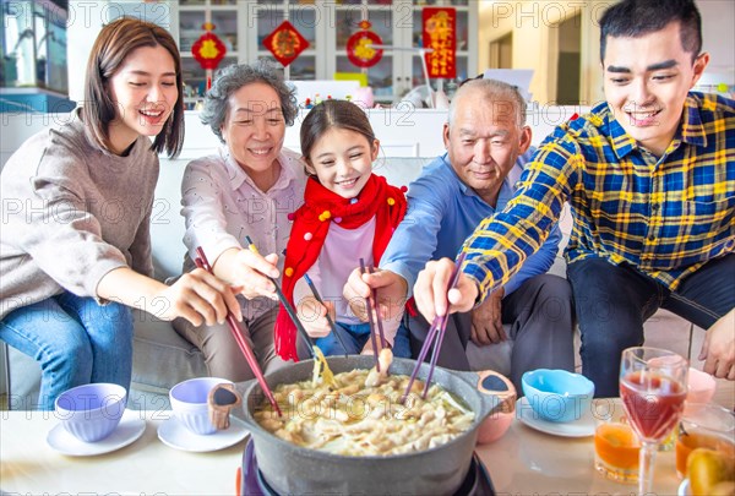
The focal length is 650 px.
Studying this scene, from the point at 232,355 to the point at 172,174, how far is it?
0.78 meters

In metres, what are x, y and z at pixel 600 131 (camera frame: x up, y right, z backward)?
(0.27, 0.54, -1.50)

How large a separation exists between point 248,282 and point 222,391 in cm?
25

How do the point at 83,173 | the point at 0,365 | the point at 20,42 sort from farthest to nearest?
the point at 20,42 → the point at 0,365 → the point at 83,173

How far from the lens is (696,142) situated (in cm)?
143

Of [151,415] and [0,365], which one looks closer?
[151,415]

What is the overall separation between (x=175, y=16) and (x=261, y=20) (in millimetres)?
727

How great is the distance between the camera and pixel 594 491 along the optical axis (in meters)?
0.83

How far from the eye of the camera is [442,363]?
155 cm

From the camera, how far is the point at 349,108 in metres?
1.60

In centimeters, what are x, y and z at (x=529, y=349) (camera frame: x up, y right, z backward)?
(-25, 40, -159)

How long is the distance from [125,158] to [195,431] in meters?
0.85

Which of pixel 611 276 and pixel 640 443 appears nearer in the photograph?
pixel 640 443

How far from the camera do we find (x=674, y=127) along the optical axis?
1430 millimetres

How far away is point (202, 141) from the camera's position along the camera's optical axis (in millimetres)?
3289

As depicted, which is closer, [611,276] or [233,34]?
[611,276]

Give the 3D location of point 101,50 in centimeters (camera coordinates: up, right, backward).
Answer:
(45, -60, -147)

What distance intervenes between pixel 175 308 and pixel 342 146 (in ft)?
2.35

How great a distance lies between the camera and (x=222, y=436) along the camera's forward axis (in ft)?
3.10

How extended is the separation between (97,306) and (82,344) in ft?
0.36

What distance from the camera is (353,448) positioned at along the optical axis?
0.75 meters

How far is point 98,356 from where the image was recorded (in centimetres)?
146

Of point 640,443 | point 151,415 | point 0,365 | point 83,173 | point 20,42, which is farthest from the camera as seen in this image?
point 20,42
